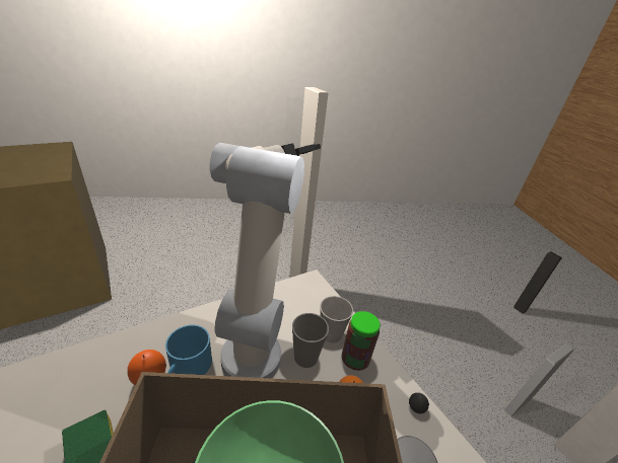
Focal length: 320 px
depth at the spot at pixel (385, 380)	73 centimeters
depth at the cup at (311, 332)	76 centimeters
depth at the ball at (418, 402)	66 centimeters
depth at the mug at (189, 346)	75 centimeters
